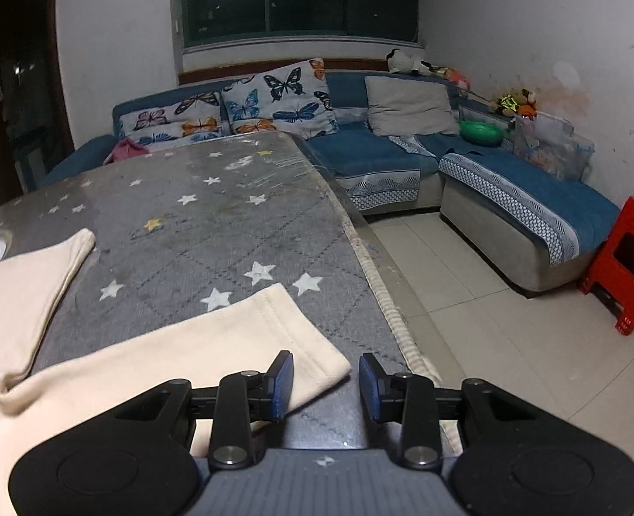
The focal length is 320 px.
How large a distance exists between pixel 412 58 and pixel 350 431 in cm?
248.5

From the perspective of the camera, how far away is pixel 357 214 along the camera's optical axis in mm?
314

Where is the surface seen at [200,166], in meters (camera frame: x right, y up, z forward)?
(-0.176, 0.141, 0.459)

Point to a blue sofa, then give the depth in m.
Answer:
(412,159), 1.521 m

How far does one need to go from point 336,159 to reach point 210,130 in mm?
774

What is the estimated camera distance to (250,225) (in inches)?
11.89

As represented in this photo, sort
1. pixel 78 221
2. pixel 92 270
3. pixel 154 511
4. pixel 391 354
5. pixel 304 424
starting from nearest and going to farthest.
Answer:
pixel 154 511 → pixel 304 424 → pixel 391 354 → pixel 92 270 → pixel 78 221

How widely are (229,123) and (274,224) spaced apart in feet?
5.52

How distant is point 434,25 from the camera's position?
224.9cm

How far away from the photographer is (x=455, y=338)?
101.6cm

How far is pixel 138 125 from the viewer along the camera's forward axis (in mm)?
1554

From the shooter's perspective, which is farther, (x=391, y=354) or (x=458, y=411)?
(x=391, y=354)

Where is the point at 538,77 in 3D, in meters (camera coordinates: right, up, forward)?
(1.382, 1.184, 1.457)

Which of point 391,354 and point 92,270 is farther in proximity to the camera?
point 92,270

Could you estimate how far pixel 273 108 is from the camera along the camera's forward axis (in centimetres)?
172.8

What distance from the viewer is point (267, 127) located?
172.9 cm

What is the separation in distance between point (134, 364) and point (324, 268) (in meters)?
0.15

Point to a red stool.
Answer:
(631, 263)

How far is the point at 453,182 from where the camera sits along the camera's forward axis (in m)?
1.47
